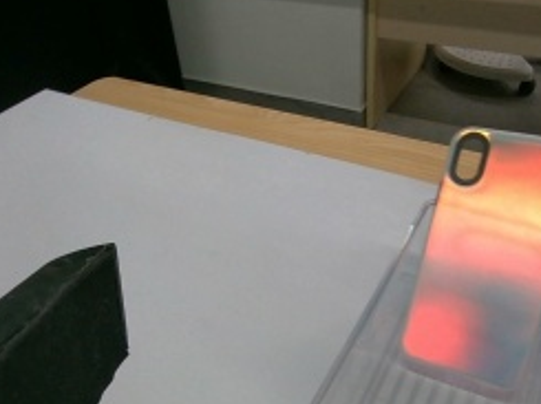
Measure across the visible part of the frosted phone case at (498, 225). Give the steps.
Real size: about 14.9 cm
Endpoints: (456, 386), (522, 136)
Apparent size = sqrt((522 - 456)^2 + (386 - 136)^2) = 259 px
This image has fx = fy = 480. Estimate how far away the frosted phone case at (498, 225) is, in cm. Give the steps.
Depth = focal length * real size / apparent size = 480 * 14.9 / 259 = 27.6 cm
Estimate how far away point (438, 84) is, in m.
1.89
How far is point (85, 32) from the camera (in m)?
1.41
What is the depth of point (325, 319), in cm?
32.7
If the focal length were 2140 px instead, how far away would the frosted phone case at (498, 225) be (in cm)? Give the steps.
Depth = focal length * real size / apparent size = 2140 * 14.9 / 259 = 123.1 cm
